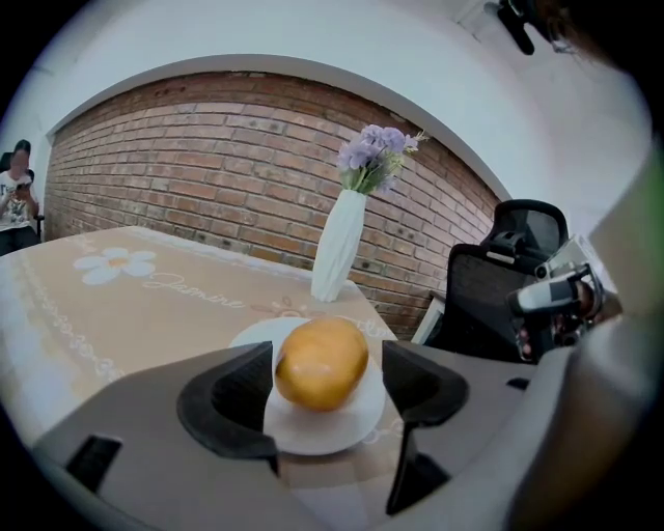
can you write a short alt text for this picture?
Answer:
a gripper reaches toward a yellow-orange fruit-like object on a white plate, with a vase of purple flowers and a brick wall behind it.
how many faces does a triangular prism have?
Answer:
five faces
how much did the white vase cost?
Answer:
i can't tell the vase's price from a photo.
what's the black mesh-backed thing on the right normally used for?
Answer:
sitting on
Please report the distance between the lens and the point at <335, 163>. Tell me briefly.
Answer:
Roughly 52.9 centimeters from the viewpoint.
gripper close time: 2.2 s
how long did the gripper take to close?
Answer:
it took 2.2 seconds to close.
